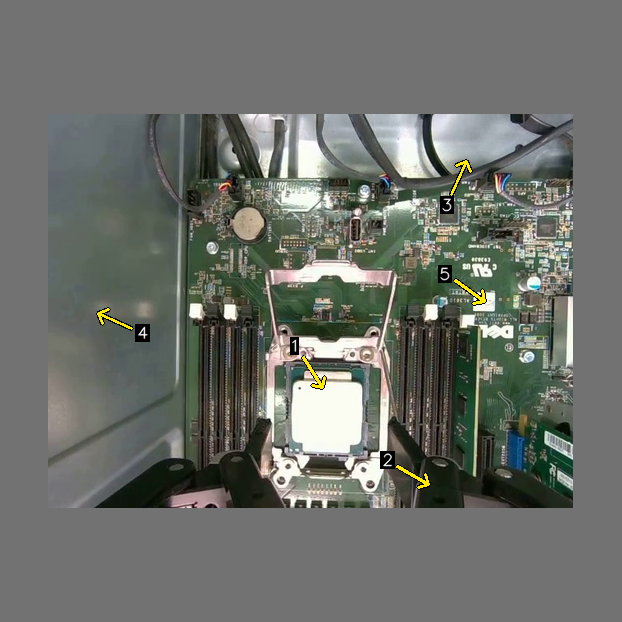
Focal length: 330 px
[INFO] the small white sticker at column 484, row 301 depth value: 20 centimeters.
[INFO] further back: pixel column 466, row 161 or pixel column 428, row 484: Pixel column 466, row 161.
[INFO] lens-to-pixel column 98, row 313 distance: 13 centimeters.
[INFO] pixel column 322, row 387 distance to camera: 20 centimeters.
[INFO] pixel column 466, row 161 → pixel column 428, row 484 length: 20 centimeters.
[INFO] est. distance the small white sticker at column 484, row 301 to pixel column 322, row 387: 11 centimeters.
